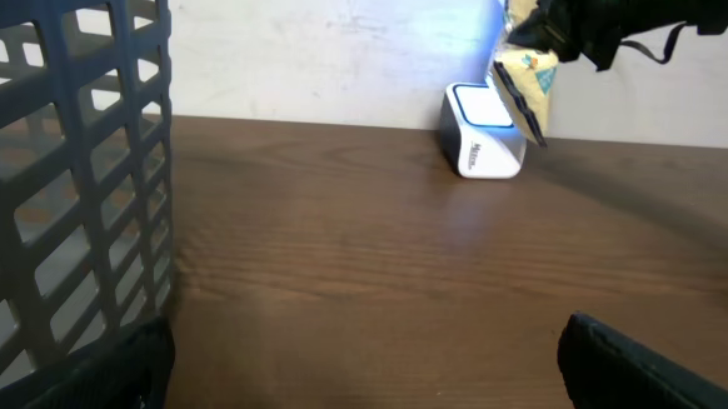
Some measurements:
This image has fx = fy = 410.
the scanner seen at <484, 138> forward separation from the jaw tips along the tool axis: 38.5 centimeters
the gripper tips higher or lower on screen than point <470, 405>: higher
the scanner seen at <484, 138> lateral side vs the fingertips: right
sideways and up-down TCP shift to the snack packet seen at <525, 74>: right: 16.6 centimeters, then up: 0.1 centimeters
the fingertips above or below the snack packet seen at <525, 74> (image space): below
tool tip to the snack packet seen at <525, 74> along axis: 35.3 centimeters
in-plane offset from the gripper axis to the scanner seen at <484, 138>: right: 14.2 centimeters, then down: 7.7 centimeters
